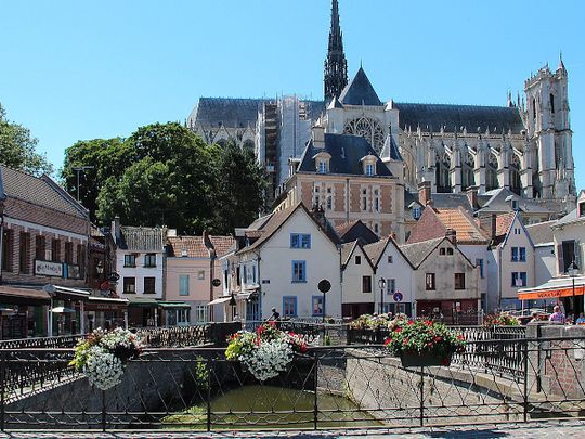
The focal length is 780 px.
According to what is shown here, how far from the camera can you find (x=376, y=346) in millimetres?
10904

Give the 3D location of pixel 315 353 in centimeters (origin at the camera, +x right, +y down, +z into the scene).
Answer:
(33, 189, 1095)

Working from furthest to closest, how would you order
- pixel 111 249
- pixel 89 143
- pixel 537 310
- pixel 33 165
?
pixel 89 143 > pixel 33 165 > pixel 111 249 > pixel 537 310

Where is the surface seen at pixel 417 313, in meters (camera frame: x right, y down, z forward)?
(7.73, 5.83, 48.17)

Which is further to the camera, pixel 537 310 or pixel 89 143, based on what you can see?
pixel 89 143

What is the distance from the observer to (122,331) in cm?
1088

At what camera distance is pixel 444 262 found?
4891 centimetres

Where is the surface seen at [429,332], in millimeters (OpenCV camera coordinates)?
(1947, 1602, 11082)

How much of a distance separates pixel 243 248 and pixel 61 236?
14054 mm

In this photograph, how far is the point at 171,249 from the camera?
55.3m

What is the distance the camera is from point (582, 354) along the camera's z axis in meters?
12.2

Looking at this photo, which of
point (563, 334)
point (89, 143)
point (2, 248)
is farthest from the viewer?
point (89, 143)

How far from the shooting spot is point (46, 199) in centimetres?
3492

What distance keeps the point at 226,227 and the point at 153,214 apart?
9.40 metres

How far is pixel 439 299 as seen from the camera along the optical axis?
4881 cm

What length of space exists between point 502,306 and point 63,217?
96.8ft

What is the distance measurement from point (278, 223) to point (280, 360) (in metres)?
33.2

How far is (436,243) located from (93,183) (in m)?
36.3

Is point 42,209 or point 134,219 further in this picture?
point 134,219

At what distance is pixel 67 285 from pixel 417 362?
89.5 ft

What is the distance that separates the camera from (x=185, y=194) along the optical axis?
223ft

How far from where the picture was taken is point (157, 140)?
235 ft
